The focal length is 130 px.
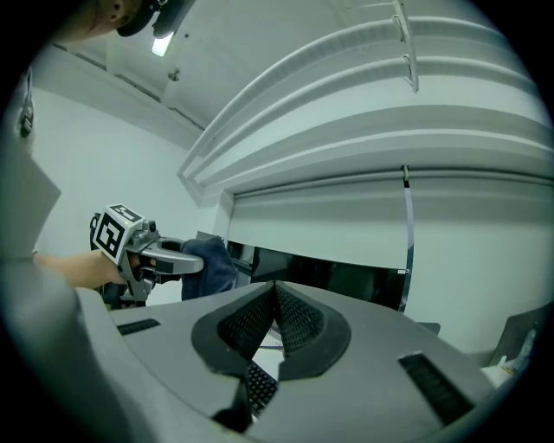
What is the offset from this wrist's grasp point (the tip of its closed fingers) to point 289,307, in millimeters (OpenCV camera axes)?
(17, 13, -20)

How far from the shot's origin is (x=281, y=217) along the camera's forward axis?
115.3cm

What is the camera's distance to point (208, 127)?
88.0 cm

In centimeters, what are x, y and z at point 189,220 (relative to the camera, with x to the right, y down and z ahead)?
(-143.0, 1.6, 192.5)

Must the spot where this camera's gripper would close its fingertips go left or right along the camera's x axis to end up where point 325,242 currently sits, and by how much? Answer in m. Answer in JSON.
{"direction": "right", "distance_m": 0.341}

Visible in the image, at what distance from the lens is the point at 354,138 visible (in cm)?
68.4

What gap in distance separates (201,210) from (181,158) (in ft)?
3.277

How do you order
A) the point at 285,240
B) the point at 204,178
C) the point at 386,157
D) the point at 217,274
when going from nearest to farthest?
the point at 217,274 → the point at 386,157 → the point at 285,240 → the point at 204,178

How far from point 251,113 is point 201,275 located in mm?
2308

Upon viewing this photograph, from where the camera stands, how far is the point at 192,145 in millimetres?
1983

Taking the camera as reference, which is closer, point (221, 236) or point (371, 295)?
point (371, 295)

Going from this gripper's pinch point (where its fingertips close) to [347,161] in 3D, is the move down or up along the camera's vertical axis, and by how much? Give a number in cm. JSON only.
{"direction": "up", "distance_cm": 41.3}

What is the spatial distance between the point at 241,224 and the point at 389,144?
4.919ft

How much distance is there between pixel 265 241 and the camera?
1.201m

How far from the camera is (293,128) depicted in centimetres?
87.6

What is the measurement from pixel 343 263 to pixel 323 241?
49.2 cm

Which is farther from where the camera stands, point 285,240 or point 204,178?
point 204,178

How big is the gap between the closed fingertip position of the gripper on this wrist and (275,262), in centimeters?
46.8

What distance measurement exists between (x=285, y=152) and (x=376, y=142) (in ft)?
2.241

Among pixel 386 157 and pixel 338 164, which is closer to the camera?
pixel 386 157

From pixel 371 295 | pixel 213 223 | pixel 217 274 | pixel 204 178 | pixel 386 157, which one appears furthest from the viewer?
pixel 204 178

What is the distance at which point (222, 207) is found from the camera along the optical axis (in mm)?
1597

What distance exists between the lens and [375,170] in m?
0.715

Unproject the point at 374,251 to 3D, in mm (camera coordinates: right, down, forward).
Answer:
(575, 188, 652)

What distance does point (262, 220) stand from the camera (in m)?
1.297

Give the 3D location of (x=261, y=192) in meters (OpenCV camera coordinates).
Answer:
(-0.153, -0.285, 1.371)

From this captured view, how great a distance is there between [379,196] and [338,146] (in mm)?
413
